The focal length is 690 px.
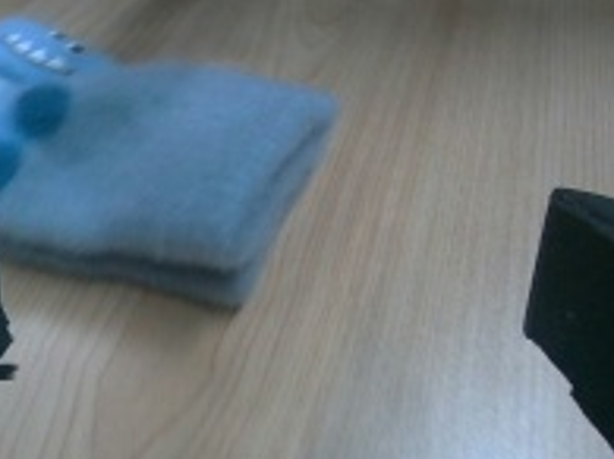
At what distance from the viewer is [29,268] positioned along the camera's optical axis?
0.524ft

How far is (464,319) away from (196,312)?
0.208 ft

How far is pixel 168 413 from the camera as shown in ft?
0.467

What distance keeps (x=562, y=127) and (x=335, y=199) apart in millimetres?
81

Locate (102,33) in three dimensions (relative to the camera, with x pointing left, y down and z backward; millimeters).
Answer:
(70, -68, -225)

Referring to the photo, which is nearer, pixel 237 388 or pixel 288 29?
pixel 237 388

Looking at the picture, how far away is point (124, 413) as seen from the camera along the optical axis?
14.1 centimetres

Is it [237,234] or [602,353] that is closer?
[602,353]

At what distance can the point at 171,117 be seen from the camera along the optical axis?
169 mm

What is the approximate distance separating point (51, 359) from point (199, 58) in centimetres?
11.8

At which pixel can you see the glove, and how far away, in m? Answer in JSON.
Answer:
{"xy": [86, 155], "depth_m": 0.163}

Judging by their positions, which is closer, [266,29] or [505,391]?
[505,391]

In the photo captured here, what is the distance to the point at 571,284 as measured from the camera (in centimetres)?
9.6

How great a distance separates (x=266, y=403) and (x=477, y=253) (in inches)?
2.79

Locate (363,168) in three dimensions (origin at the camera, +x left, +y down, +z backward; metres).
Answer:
(-0.015, -0.018, -0.199)

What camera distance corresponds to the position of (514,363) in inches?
6.47

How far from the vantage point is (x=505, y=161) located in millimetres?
209

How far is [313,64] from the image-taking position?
0.749 feet
